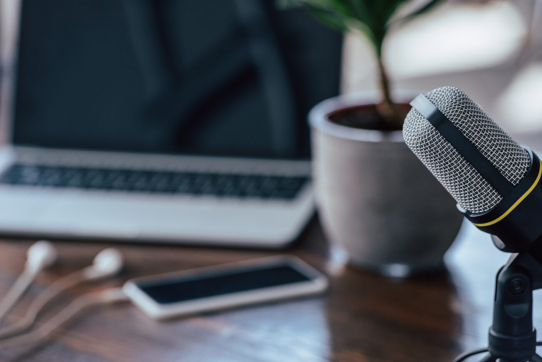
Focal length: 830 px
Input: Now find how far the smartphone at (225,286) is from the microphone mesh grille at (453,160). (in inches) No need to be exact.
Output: ~8 inches
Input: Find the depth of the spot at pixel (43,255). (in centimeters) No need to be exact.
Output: ~61 centimeters
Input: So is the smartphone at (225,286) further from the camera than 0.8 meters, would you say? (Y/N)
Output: N
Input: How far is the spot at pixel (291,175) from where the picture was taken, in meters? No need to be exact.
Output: ~0.74 meters
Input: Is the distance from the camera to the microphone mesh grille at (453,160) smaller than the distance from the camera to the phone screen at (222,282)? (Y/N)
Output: Y
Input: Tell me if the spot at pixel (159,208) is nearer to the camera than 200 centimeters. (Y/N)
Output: Y
